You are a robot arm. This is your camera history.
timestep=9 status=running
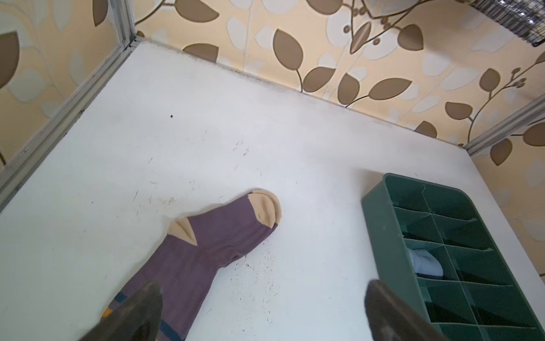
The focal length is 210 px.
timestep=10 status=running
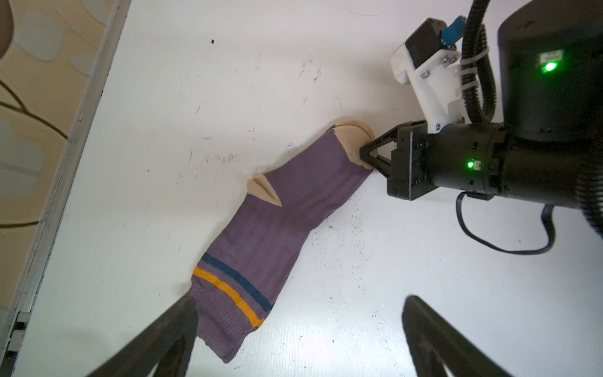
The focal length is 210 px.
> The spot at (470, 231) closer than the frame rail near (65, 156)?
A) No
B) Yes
B)
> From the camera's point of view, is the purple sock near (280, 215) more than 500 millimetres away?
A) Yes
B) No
B)
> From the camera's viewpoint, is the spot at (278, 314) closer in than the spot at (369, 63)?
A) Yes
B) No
A)
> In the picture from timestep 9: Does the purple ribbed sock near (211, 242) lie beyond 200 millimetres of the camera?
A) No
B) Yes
B)
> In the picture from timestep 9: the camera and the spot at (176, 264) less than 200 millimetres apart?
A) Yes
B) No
B)
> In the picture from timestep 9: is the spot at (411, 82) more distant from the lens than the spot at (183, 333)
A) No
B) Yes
B)
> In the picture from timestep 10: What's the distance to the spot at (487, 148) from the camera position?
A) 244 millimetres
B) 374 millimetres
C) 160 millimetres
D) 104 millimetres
C)
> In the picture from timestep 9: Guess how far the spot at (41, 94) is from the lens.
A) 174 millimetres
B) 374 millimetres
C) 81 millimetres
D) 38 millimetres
B)
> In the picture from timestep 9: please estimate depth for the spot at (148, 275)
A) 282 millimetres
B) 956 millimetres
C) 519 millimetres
A)
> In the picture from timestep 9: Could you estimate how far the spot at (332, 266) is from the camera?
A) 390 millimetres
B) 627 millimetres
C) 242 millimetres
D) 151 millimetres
A)
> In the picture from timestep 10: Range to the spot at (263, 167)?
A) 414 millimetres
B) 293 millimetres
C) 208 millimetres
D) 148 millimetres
B)
